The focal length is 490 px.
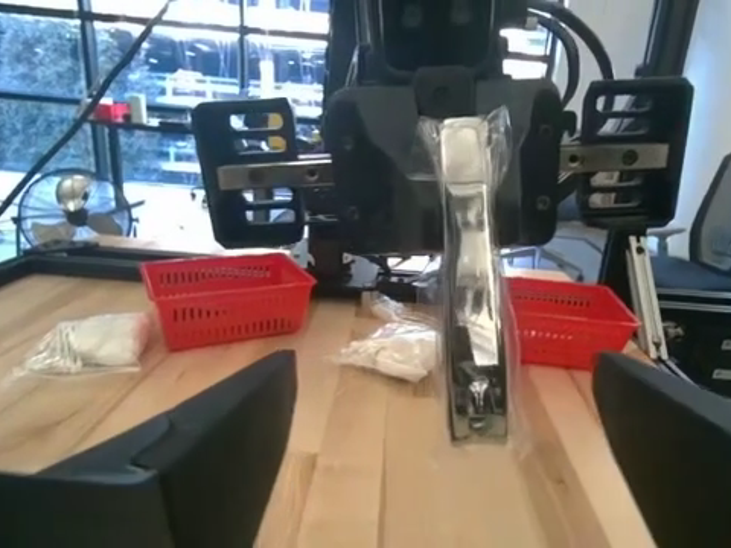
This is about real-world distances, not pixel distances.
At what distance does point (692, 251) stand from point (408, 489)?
9.240ft

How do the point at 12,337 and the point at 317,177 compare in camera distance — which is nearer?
the point at 317,177

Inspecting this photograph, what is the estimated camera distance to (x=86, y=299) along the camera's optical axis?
1.896ft

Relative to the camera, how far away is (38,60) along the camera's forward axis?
4.40 m

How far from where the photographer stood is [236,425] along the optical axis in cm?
7.3

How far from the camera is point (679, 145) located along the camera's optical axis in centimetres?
17.7

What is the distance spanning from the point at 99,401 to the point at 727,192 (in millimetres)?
2906

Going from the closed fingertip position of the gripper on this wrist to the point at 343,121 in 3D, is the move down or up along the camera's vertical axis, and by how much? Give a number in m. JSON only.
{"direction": "up", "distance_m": 0.072}

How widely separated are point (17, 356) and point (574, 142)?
0.48m

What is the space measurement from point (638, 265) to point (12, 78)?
5363 mm

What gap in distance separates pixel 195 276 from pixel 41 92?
4.94m

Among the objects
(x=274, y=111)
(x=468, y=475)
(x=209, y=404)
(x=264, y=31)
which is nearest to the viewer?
(x=209, y=404)

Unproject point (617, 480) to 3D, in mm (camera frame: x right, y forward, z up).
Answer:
(172, 319, -141)

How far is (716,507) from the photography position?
6.5cm

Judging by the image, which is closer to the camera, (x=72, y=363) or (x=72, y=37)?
(x=72, y=363)

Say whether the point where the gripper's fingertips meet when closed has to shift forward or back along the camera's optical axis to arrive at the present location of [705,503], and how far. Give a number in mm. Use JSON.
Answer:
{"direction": "back", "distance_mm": 41}

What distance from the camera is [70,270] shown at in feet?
2.11

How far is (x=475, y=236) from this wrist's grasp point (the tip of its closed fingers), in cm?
2.9

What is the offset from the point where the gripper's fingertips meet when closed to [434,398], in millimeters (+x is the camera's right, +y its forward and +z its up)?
(39, 301, -84)

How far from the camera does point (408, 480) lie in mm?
316

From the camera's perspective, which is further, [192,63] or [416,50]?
[192,63]

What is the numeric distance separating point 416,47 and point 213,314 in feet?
1.14

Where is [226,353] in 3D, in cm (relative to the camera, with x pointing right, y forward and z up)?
(-12.8, 46.9, -7.4)

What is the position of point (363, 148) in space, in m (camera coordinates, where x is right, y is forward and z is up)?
(0.000, 0.170, 0.043)

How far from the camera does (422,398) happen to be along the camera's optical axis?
409mm

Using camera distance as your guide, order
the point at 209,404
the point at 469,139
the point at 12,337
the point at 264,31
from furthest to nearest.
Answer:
the point at 264,31, the point at 12,337, the point at 469,139, the point at 209,404

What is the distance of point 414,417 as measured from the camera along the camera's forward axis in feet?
1.25
